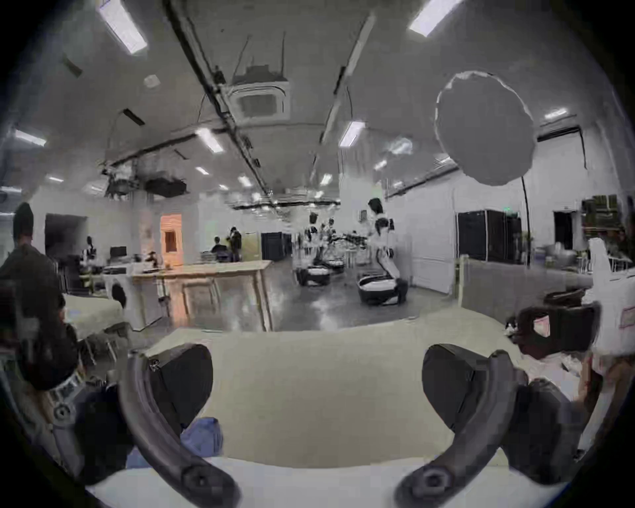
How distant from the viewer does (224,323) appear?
2.183m

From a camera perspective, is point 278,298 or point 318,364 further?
point 278,298

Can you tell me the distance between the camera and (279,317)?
2381mm

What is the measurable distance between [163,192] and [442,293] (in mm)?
8535

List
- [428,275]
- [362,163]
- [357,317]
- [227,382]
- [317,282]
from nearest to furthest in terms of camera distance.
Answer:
1. [227,382]
2. [357,317]
3. [428,275]
4. [317,282]
5. [362,163]

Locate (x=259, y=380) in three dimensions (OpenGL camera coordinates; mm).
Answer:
(-228, -490, -605)

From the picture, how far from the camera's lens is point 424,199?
2.793 meters

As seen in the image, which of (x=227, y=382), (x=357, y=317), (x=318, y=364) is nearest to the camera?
(x=227, y=382)

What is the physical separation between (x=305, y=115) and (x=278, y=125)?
1028 mm

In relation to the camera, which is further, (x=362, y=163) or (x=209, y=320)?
(x=362, y=163)

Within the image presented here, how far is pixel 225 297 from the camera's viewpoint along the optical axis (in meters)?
3.361

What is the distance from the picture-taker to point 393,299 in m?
2.452

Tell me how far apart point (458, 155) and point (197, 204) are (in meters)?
7.387

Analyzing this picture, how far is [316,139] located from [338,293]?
5902mm

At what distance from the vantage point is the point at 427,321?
0.999 metres

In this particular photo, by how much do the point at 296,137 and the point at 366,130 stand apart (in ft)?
8.443

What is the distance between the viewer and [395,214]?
3597 millimetres

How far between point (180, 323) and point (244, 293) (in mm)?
1700

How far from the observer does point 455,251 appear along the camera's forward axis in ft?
7.656

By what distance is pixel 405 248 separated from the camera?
338.2cm

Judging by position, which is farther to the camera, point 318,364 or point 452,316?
point 452,316

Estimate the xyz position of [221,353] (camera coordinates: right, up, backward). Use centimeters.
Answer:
(-48.0, -49.1, -77.4)

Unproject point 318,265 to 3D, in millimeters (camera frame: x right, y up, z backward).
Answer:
(18, -255, -4514)
